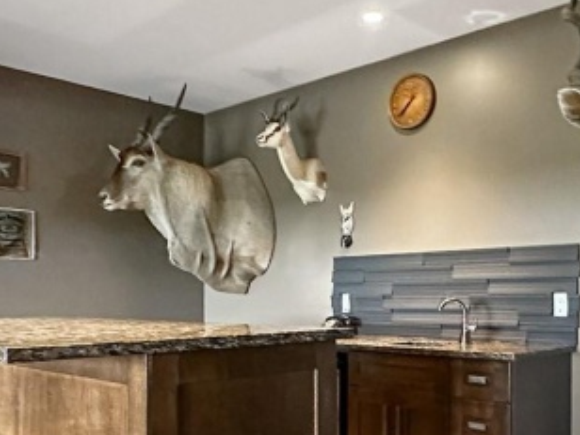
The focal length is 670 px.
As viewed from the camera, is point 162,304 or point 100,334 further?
point 162,304

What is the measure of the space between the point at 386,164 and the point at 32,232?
2397 millimetres

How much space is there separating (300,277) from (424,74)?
163 cm

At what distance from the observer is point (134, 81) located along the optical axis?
491 centimetres

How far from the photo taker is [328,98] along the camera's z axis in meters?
4.75

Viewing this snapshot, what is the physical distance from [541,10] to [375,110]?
1.18 m

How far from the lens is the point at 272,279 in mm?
5045

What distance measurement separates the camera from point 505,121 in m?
3.72

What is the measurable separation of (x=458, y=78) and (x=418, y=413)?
6.41ft

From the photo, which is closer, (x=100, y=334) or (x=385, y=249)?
(x=100, y=334)

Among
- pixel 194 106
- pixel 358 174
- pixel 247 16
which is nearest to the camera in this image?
pixel 247 16

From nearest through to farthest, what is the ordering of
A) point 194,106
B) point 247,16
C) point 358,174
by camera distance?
point 247,16
point 358,174
point 194,106

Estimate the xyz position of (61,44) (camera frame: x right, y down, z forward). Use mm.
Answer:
(-1338, -982, 4206)

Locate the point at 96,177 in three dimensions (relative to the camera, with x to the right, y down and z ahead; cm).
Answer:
(-138, -25, 496)

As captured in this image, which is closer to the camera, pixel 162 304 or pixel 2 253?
pixel 2 253

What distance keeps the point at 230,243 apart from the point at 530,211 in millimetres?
2273

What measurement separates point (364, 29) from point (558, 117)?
118 cm

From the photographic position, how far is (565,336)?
3.34m

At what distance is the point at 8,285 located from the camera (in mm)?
4424

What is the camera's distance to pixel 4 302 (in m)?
4.40

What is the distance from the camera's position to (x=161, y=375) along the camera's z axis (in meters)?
1.46

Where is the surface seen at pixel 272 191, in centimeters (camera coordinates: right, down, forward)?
(-12, -16, 514)

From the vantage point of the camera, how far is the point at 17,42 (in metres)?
4.18
